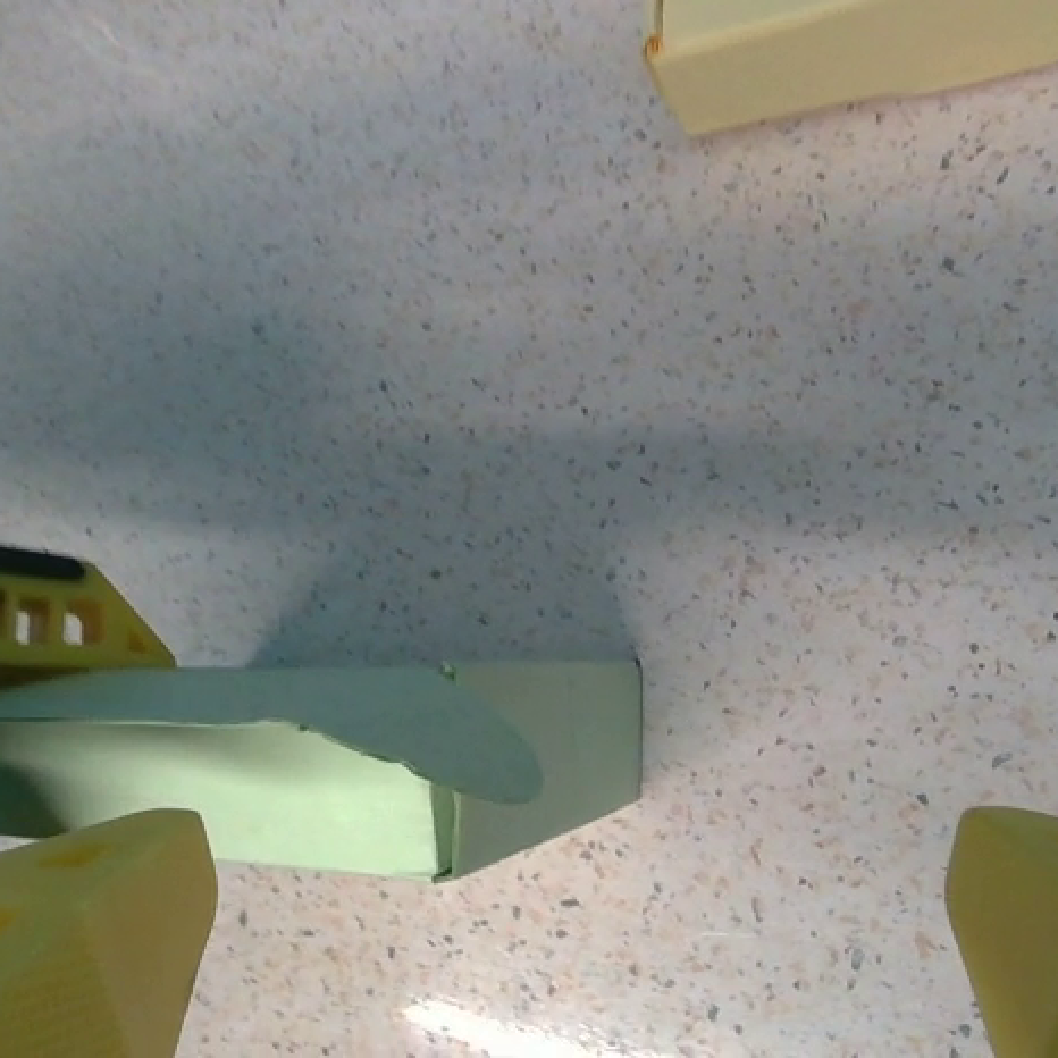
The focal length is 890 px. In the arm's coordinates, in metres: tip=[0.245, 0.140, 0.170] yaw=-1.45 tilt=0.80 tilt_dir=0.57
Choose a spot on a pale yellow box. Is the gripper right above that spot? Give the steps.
Pale yellow box: pixel (750, 46)
Spot straight below the gripper: (826, 786)
Offset right in the image ≈ 0.002 m
Offset up in the image ≈ 0.196 m
Image right, in the arm's axes = (cos(yaw), sin(yaw)) = (cos(-1.45), sin(-1.45)) = (0.121, -0.993)
Image up, in the arm's axes = (-sin(yaw), cos(yaw)) = (0.993, 0.121)
Move = offset right · image right + offset up · image up = 0.002 · (0.121, -0.993) + 0.196 · (0.993, 0.121) = (0.195, 0.022) m
New position = tip + move = (0.245, 0.140) + (0.195, 0.022) = (0.440, 0.162) m
Distance to move = √(0.195² + 0.022²) = 0.196 m
Lined up (within 0.02 m)? 0.196 ≥ 0.02, so no
